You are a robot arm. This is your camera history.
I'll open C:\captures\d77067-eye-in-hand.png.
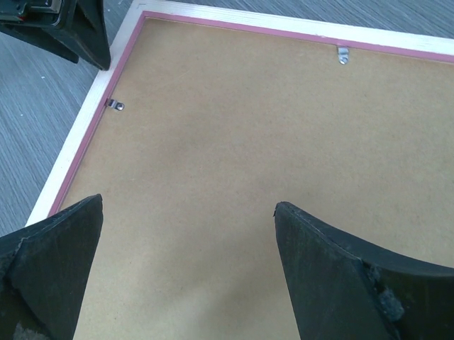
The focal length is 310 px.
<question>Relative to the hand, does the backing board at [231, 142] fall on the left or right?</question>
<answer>right</answer>
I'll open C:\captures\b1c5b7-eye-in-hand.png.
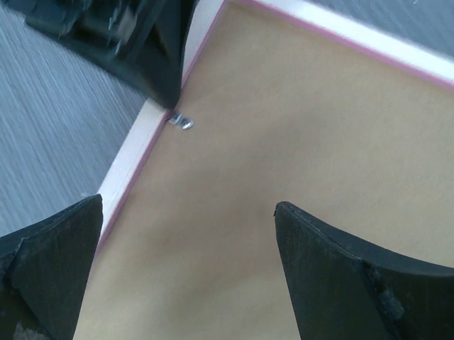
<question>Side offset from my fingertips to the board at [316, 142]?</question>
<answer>right by 0.087 m</answer>
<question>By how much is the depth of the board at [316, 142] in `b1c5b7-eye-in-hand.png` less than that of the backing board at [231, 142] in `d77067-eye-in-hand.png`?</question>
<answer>0.045 m</answer>
